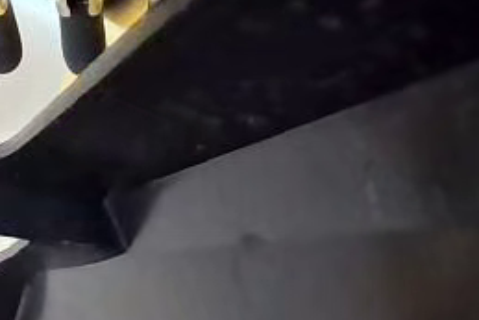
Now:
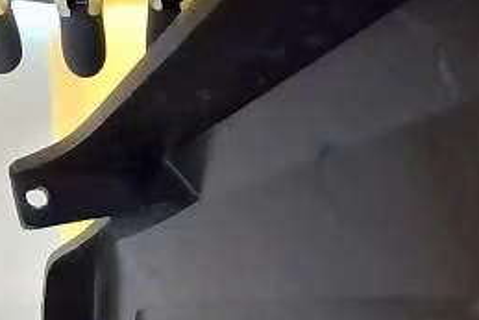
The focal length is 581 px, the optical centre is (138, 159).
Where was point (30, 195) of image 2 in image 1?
out of view
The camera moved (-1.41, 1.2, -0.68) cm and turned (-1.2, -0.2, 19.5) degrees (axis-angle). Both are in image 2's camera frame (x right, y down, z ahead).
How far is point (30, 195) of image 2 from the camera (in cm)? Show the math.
Match in image 1: out of view, so can't triangulate
Estimated depth ≈ 17.3 cm
